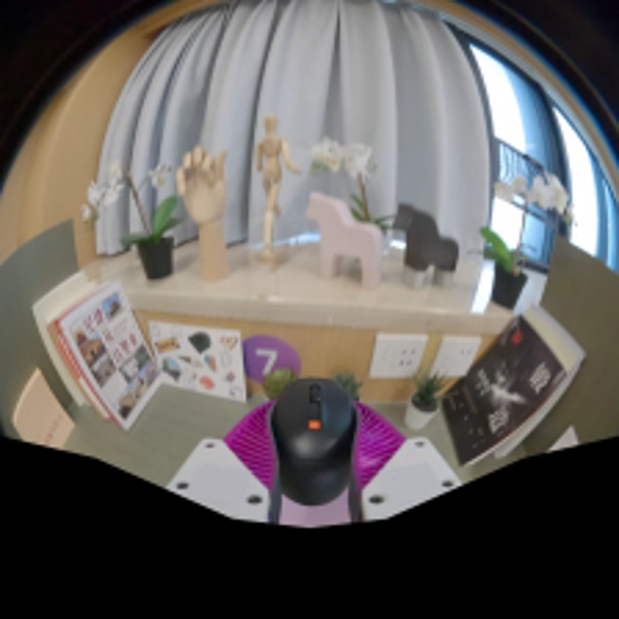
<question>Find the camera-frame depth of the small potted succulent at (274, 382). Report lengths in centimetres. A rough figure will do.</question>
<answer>38 centimeters</answer>
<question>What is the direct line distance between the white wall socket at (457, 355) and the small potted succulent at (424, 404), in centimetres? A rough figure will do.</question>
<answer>11 centimeters</answer>
